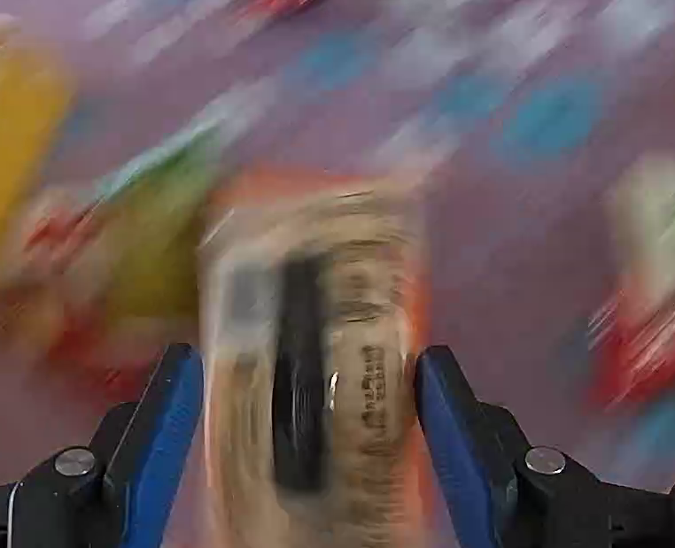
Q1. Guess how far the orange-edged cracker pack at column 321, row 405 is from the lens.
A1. Roughly 11.9cm from the viewpoint.

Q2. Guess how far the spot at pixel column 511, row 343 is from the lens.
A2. Roughly 13.1cm from the viewpoint.

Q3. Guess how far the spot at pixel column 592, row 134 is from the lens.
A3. Roughly 13.1cm from the viewpoint.

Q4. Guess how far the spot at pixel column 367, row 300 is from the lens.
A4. Roughly 12.5cm from the viewpoint.

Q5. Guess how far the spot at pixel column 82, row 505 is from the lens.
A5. Roughly 7.0cm from the viewpoint.

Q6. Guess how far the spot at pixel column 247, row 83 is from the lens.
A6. Roughly 18.3cm from the viewpoint.

